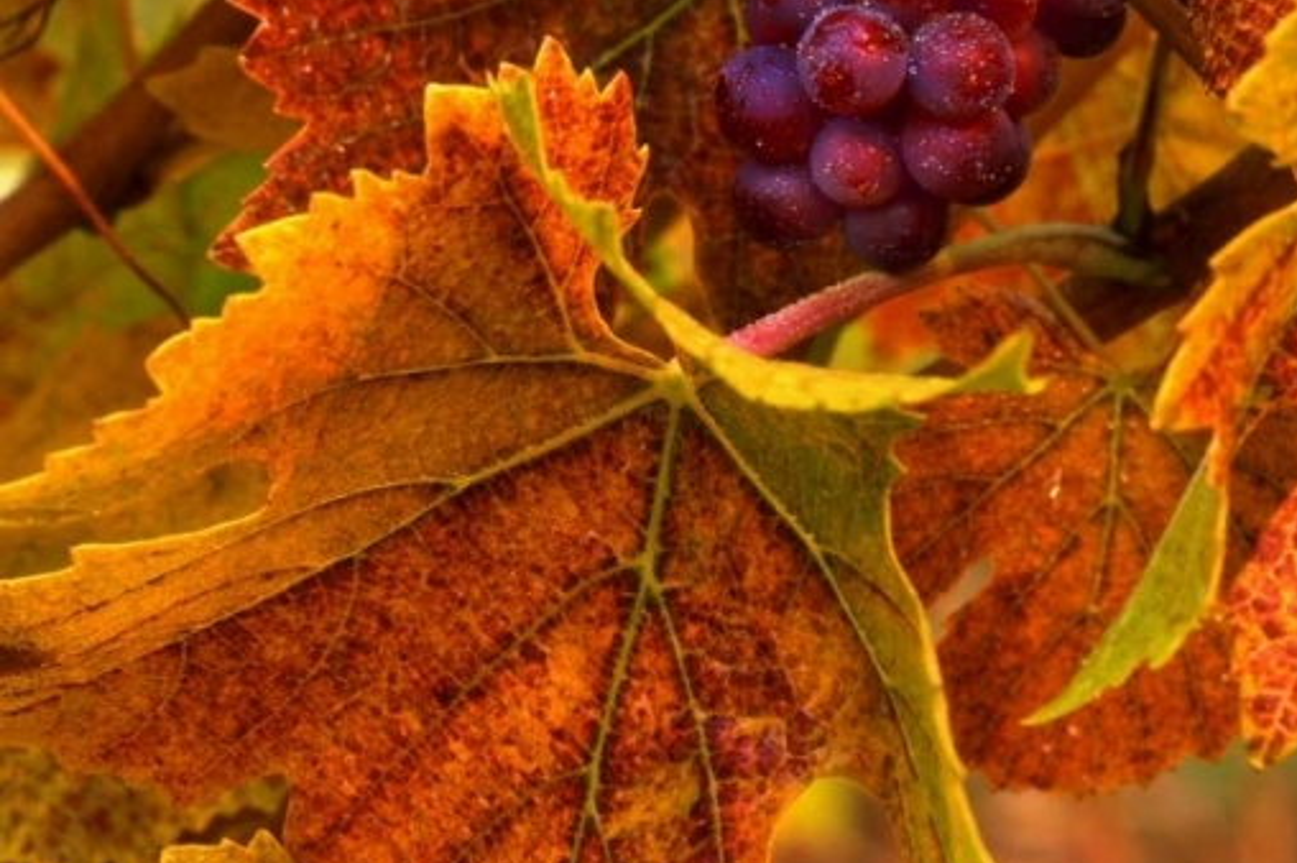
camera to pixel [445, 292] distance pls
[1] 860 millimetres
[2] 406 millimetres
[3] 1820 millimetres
[2]
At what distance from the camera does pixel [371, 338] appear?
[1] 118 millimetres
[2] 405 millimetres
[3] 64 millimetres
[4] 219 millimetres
[2]
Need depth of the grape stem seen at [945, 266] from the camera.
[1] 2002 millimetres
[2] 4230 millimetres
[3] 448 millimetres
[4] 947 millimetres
[3]
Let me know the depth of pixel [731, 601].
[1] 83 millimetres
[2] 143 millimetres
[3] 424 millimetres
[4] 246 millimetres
[3]
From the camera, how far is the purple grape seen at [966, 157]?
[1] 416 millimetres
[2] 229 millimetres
[1]
